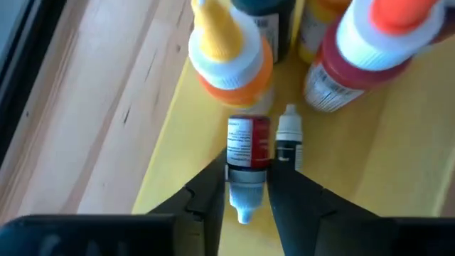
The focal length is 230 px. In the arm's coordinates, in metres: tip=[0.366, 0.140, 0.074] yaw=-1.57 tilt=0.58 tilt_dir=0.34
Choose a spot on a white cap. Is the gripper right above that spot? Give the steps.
White cap: pixel (246, 190)
Spot straight below the gripper: (250, 170)
Error right in the picture ≈ -0.001 m
Error up in the picture ≈ -0.009 m
Picture right, in the arm's axes = (cos(yaw), sin(yaw)) = (cos(-1.57), sin(-1.57)) = (0.001, -1.000)
Picture up, in the arm's axes = (-sin(yaw), cos(yaw)) = (1.000, 0.001)
Move = error right * picture right + error up * picture up = -0.001 * (0.001, -1.000) + (-0.009) * (1.000, 0.001) = (-0.009, 0.001) m
Goal = tip + move = (0.366, 0.140) + (-0.009, 0.001) = (0.357, 0.141) m
Length of the move = sqrt((-0.009)^2 + 0.001^2) = 0.009 m
Lined up (within 0.02 m)? 0.009 < 0.02, so yes
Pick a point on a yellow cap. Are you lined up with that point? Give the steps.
Yellow cap: pixel (229, 52)
Spot straight below the gripper: (250, 170)
Error right in the picture ≈ -0.002 m
Error up in the picture ≈ 0.039 m
Picture right, in the arm's axes = (cos(yaw), sin(yaw)) = (cos(-1.57), sin(-1.57)) = (0.001, -1.000)
Picture up, in the arm's axes = (-sin(yaw), cos(yaw)) = (1.000, 0.001)
Move = error right * picture right + error up * picture up = -0.002 * (0.001, -1.000) + 0.039 * (1.000, 0.001) = (0.039, 0.002) m
Goal = tip + move = (0.366, 0.140) + (0.039, 0.002) = (0.405, 0.142) m
Length of the move = sqrt(0.039^2 + 0.002^2) = 0.039 m
Lined up (within 0.02 m)? 0.039 >= 0.02, so no
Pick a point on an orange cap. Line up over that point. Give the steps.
Orange cap: pixel (402, 14)
Spot straight below the gripper: (250, 170)
Error right in the picture ≈ 0.050 m
Error up in the picture ≈ 0.042 m
Picture right, in the arm's axes = (cos(yaw), sin(yaw)) = (cos(-1.57), sin(-1.57)) = (0.001, -1.000)
Picture up, in the arm's axes = (-sin(yaw), cos(yaw)) = (1.000, 0.001)
Move = error right * picture right + error up * picture up = 0.050 * (0.001, -1.000) + 0.042 * (1.000, 0.001) = (0.042, -0.050) m
Goal = tip + move = (0.366, 0.140) + (0.042, -0.050) = (0.408, 0.090) m
Length of the move = sqrt(0.042^2 + (-0.050)^2) = 0.065 m
Lined up before moving (within 0.02 m)? 0.065 >= 0.02, so no
